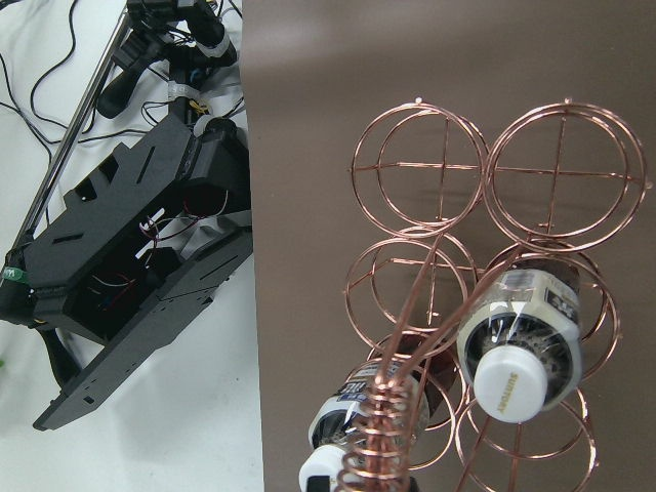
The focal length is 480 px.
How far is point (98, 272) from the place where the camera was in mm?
559

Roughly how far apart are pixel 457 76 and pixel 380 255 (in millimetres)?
183

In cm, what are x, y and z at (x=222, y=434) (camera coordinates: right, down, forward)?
(-14.8, 25.9, 66.7)

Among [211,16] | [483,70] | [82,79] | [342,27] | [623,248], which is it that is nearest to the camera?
[623,248]

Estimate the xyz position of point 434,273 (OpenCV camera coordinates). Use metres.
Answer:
(0.101, 0.023, 0.455)

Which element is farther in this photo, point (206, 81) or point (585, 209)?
point (206, 81)

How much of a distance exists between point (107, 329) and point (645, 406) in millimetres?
556

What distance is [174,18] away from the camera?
537 mm

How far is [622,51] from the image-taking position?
398mm

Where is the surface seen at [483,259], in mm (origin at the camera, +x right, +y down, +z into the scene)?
(144, 10, 445)

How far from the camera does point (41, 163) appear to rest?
75.0cm

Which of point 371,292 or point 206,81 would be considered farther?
point 206,81

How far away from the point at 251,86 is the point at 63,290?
0.963ft

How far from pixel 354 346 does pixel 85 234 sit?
316 millimetres

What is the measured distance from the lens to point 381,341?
477 millimetres

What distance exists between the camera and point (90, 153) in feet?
2.341

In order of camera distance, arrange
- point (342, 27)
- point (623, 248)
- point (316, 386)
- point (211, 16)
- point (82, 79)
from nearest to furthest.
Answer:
point (623, 248), point (342, 27), point (316, 386), point (211, 16), point (82, 79)

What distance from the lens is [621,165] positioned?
1.325 feet

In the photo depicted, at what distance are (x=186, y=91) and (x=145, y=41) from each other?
2.87 inches

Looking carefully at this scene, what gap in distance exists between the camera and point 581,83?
1.344ft

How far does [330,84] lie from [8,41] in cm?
61.1

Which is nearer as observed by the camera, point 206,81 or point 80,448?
point 206,81

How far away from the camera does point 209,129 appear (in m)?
0.603
